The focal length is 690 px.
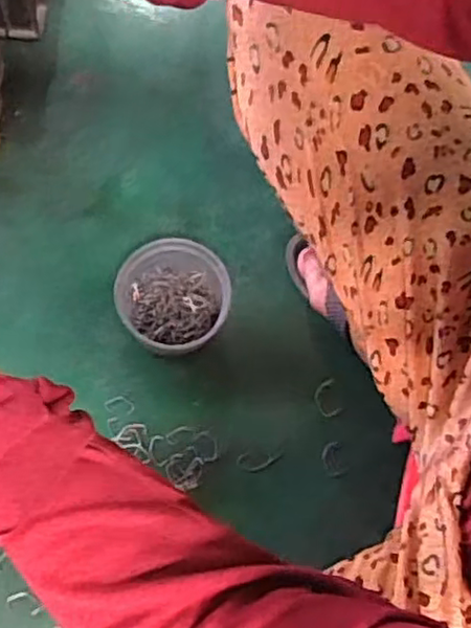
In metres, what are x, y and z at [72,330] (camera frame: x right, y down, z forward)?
(-0.175, 0.018, 0.728)

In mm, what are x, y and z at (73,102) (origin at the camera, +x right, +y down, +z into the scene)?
(-197, -258, 829)

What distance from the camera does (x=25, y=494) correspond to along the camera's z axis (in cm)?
29.7

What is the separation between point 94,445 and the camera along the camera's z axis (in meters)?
0.320

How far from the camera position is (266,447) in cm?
70.6

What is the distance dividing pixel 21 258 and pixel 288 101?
418 mm

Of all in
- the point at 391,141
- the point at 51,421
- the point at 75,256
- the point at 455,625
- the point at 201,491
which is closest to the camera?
the point at 51,421

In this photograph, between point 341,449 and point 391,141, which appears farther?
point 341,449

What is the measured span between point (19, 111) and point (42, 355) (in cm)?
31.2

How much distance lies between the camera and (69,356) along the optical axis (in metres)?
0.719

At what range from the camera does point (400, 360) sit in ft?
1.689

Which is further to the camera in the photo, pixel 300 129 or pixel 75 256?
pixel 75 256

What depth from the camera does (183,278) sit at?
73.3 cm

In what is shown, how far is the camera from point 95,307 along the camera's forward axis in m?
0.742

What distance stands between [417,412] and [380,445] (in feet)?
0.644

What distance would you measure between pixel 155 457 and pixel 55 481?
1.292 ft

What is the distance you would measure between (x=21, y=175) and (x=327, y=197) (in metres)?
0.463

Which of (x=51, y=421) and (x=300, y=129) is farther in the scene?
(x=300, y=129)

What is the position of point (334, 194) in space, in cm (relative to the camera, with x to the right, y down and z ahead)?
(6.5, -8.0, 46.2)

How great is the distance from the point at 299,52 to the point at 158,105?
1.487ft

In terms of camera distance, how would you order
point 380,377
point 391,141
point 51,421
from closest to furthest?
point 51,421 < point 391,141 < point 380,377

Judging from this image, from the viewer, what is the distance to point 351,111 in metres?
0.435

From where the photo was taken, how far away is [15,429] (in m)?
0.302
